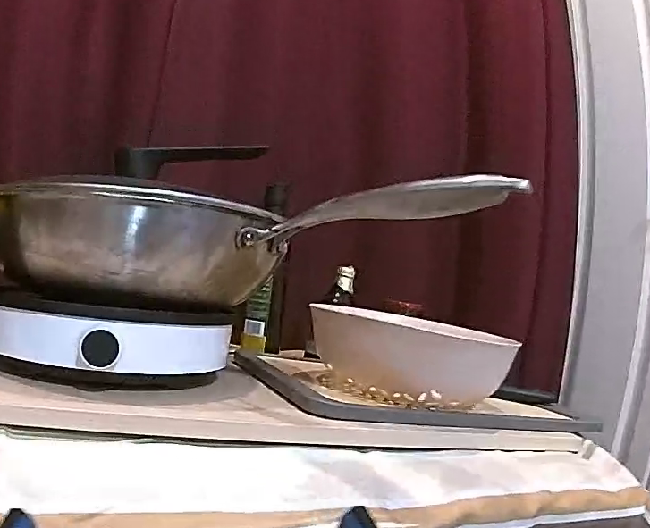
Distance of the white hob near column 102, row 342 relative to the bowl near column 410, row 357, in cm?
26.4 cm
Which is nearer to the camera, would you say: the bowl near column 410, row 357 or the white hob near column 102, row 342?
the white hob
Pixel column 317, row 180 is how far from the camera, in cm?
93.5 cm
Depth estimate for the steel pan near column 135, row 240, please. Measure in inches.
16.0 in
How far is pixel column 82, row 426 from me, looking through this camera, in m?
0.357 m
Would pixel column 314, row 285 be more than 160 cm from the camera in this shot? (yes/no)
no
